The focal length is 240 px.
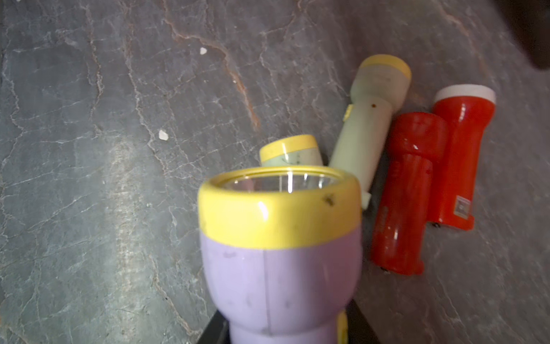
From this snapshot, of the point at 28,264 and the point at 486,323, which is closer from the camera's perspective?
the point at 28,264

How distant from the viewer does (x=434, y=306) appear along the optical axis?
208 mm

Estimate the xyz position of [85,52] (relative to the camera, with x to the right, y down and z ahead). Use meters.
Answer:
(-0.154, -0.091, 0.201)

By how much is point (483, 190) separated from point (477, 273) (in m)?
0.076

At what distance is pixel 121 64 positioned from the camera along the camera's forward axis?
0.204 meters

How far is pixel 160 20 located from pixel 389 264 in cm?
26.9

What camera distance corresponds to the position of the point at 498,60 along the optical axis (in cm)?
26.9

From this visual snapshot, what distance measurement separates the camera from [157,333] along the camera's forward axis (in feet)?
0.576

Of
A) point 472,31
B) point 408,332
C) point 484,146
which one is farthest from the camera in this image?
point 472,31

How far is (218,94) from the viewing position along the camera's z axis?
0.697 ft

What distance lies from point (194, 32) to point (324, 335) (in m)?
0.238

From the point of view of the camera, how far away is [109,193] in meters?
0.186

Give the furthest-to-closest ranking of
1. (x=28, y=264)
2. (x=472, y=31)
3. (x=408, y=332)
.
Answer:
1. (x=472, y=31)
2. (x=408, y=332)
3. (x=28, y=264)

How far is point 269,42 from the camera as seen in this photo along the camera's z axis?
0.228m

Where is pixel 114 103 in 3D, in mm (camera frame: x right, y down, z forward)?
(-129, -51, 198)

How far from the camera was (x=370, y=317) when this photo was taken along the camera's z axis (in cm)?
19.9

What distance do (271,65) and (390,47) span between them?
0.131 metres

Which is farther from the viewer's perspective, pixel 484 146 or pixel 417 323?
pixel 484 146

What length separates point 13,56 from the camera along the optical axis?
0.193m

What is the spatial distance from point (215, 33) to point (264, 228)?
8.66 inches

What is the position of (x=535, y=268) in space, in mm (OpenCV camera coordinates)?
(258, 89, 230)

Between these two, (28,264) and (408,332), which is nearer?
(28,264)

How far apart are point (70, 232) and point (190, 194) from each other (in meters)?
0.085
